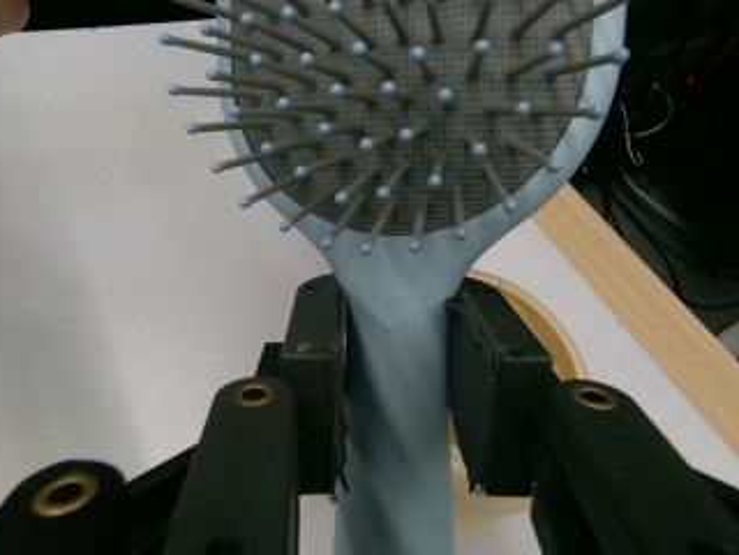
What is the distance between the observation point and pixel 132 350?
0.860 ft

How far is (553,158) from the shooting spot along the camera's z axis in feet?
0.288

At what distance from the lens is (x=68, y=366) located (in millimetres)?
248

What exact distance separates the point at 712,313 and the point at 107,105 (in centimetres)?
156.9

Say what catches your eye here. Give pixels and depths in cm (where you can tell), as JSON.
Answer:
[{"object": "cup", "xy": [530, 317]}, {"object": "brush handle", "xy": [393, 382], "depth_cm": 9.3}]

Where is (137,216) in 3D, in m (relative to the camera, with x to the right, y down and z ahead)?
(-0.148, -0.039, 0.311)

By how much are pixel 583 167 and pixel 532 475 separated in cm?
159.4

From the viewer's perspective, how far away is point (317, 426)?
75 mm

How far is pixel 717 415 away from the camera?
367 millimetres

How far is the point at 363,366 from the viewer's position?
0.308ft

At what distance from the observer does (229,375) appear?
26.8 centimetres

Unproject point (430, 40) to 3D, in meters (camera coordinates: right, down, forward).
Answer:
(0.010, -0.040, 0.084)

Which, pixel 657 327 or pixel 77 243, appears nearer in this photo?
pixel 77 243

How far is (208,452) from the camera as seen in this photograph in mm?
58

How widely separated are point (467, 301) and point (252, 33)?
0.063 meters

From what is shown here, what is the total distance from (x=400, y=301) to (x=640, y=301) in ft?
1.254

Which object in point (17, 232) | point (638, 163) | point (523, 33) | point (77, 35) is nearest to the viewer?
point (523, 33)

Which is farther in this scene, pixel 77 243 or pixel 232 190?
pixel 232 190
